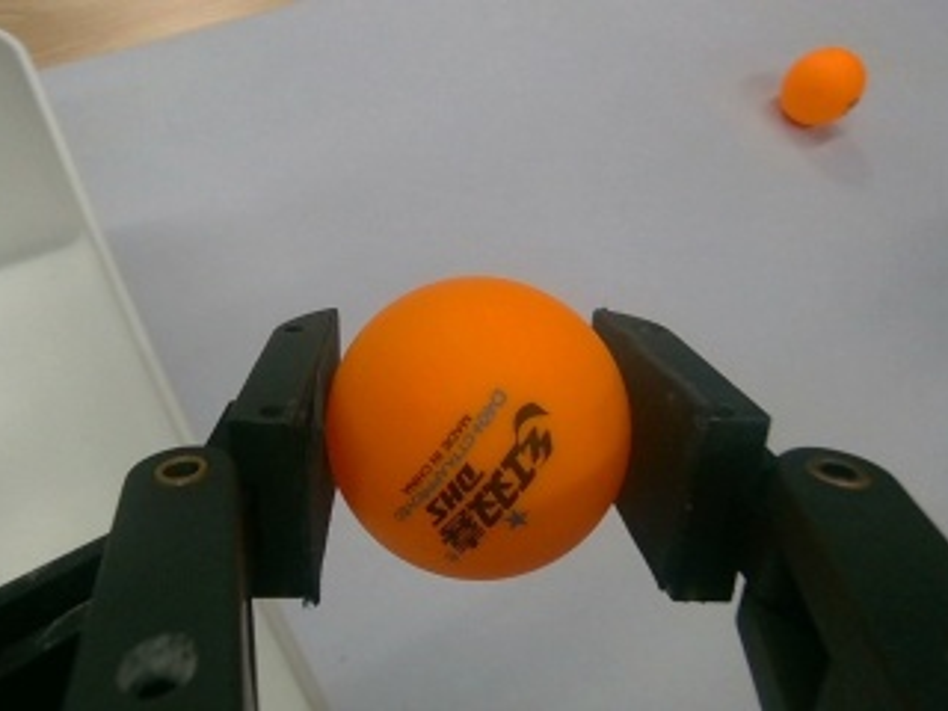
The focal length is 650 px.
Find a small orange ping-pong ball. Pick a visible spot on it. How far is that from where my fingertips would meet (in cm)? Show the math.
Where the fingertips would meet: at (457, 367), depth ≈ 11.2 cm
Small orange ping-pong ball: at (481, 416), depth ≈ 8.0 cm
Ahead = object depth − fingertip depth = 8.0 − 11.2 = -3.2 cm
Right of the fingertips ≈ 0.0 cm
Down from the fingertips ≈ 0.6 cm
Total distance = √(ahead² + right² + down²) = √((-3.2)² + 0.0² + 0.6²) = 3.3 cm
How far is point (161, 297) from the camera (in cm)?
27.5
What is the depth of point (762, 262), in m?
0.321
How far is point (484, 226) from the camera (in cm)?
31.1
